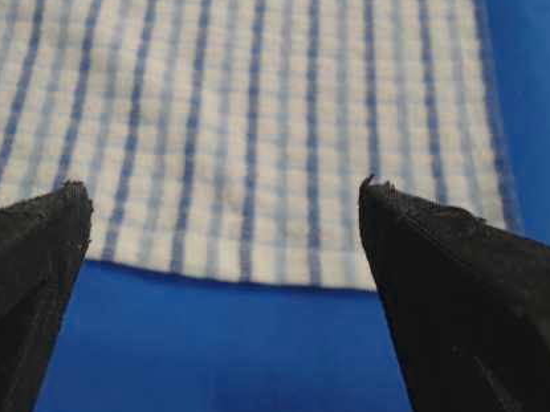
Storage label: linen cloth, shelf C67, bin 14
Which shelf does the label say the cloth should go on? The label says it should go on shelf C67.
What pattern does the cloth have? It has blue stripes of darker and lighter shades on a whitish background.
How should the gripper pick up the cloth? Pinch it gently at an edge or corner and lift slowly so it doesn't bunch up.
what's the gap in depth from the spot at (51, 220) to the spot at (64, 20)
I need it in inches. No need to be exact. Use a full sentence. The depth of the spot at (64, 20) exceeds that of the spot at (51, 220) by 10 in.
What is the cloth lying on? A blue surface
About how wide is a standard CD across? About 12 centimetres
